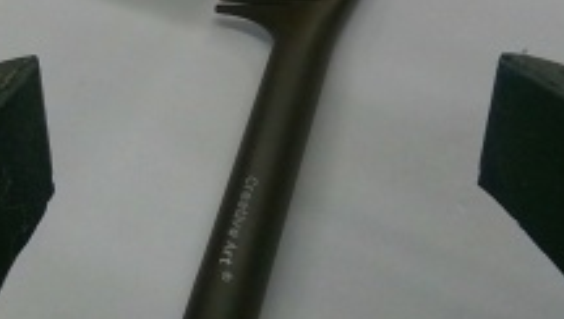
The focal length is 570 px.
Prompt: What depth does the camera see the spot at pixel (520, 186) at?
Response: 9.8 cm

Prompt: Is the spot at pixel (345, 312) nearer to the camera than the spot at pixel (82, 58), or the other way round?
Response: the spot at pixel (345, 312)

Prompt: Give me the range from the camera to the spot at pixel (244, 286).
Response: 14.8 cm

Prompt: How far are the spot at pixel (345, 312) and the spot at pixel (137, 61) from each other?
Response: 11.2 cm

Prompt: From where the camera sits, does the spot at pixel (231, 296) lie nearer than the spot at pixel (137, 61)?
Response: yep

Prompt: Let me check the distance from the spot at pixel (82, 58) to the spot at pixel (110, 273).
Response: 8.3 cm

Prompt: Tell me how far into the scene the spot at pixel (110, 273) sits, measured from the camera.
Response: 17.5 cm

